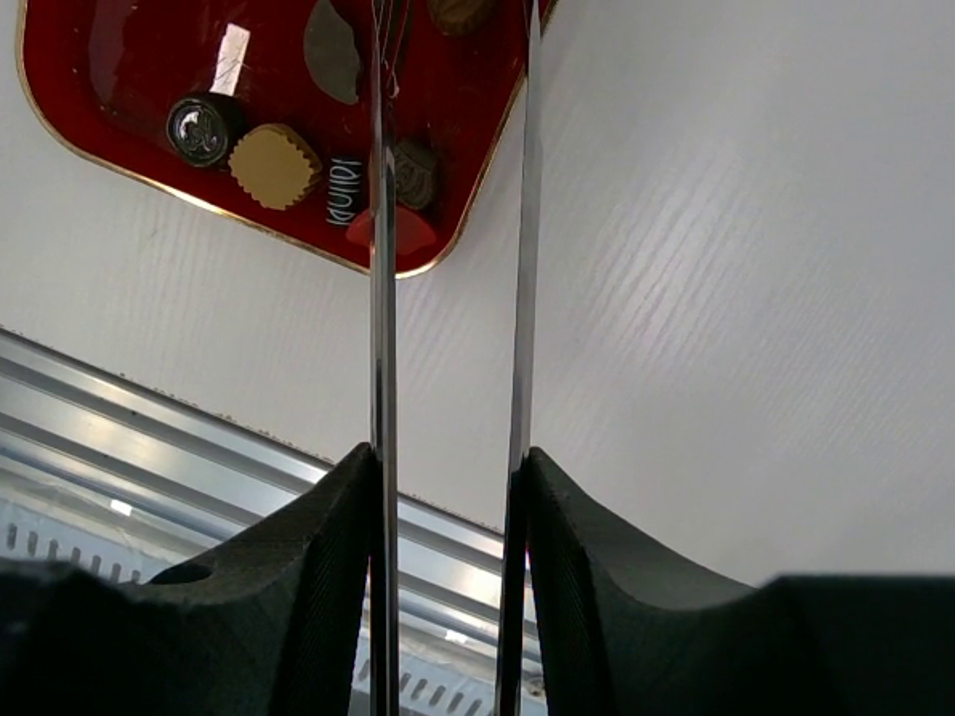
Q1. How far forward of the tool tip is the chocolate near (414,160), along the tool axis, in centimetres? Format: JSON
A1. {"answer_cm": 12.1}

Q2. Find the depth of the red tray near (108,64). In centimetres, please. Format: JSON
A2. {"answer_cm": 22.9}

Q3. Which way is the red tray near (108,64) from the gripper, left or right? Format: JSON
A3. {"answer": "left"}

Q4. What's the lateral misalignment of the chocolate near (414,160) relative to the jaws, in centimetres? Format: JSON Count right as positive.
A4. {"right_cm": -1.4}

